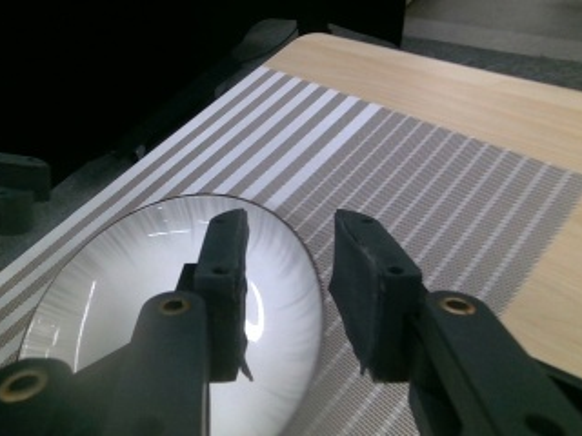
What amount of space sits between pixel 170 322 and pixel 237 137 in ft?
0.99

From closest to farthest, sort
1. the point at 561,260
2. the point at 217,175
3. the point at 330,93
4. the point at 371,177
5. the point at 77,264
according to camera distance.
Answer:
the point at 561,260 < the point at 77,264 < the point at 371,177 < the point at 217,175 < the point at 330,93

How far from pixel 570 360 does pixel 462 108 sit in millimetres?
195

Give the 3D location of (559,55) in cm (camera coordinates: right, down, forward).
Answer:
(84.4, -51.6, 132.1)

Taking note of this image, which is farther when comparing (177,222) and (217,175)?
(217,175)

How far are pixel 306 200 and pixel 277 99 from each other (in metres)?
0.13

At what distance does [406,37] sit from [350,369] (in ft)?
5.39

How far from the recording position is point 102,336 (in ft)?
0.83

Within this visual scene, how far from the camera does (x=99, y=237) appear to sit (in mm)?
265

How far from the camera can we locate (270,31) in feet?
5.13

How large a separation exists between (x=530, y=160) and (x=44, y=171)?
0.30 m

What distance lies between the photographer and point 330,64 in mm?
392

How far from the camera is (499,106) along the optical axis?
0.31 meters

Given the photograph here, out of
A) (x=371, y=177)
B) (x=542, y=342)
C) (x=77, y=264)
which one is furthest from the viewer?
(x=371, y=177)

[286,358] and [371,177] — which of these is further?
[371,177]

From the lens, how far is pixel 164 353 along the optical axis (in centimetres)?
5.9

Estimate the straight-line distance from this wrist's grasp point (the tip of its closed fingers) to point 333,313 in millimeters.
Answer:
134

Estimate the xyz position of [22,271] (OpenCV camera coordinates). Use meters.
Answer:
(-0.219, 0.044, 0.303)

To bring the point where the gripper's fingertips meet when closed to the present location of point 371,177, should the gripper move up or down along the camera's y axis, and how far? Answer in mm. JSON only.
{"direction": "up", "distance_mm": 36}

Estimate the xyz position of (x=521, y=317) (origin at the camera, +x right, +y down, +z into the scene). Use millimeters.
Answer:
(118, 51, 215)

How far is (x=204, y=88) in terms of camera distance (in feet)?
4.83

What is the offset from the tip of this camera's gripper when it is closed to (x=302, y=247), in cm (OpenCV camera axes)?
(0.8, 1.1, 11.3)

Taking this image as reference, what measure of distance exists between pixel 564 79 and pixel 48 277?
1499 mm

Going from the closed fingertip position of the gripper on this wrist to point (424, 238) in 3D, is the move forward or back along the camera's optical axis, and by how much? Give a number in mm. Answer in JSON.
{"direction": "forward", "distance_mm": 141}

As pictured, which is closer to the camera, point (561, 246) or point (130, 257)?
point (561, 246)

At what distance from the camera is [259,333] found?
0.23 m

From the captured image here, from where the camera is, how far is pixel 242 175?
0.32m
